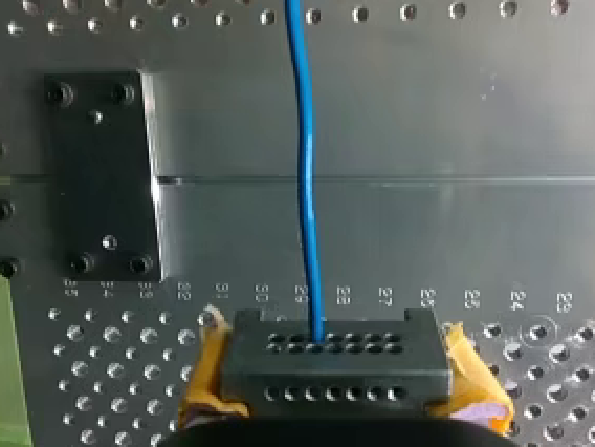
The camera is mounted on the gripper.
[request] In the real world, how long is the black plate at (101, 175), in cm? Roughly is fine.
[reply] Roughly 10 cm.
